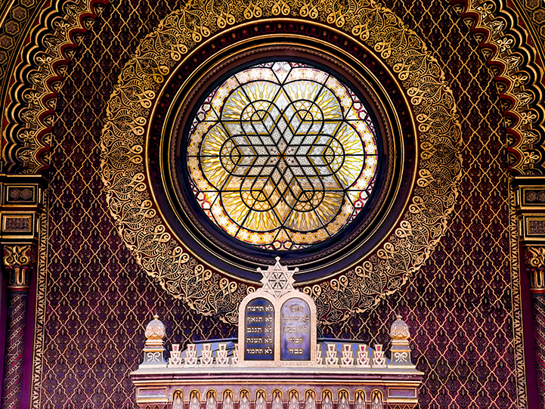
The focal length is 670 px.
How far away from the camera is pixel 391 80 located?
7.20 m

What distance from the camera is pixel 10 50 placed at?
6.86m

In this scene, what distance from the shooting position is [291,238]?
731 centimetres

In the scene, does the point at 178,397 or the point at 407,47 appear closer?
the point at 178,397

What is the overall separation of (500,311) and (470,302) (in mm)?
306

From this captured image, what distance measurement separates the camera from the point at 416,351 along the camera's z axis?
673cm

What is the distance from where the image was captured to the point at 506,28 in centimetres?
680

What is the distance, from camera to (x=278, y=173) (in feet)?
24.3

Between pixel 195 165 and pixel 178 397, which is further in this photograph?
pixel 195 165

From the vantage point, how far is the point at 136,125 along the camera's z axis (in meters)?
7.24

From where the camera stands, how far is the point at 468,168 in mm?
7014

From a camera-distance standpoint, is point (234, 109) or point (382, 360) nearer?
point (382, 360)

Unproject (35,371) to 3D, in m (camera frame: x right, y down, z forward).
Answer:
(-2.38, 1.68, 6.78)

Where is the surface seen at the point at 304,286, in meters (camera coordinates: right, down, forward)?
(0.33, 0.85, 6.95)

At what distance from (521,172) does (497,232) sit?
66 cm

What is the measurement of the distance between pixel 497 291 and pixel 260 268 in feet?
7.94

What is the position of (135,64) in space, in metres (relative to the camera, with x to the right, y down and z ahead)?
(-1.47, -1.51, 7.26)

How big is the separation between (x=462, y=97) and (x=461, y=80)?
0.62 feet

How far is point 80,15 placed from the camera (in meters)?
7.06

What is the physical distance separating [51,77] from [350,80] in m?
3.15

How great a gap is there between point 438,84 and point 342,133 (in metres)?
1.14
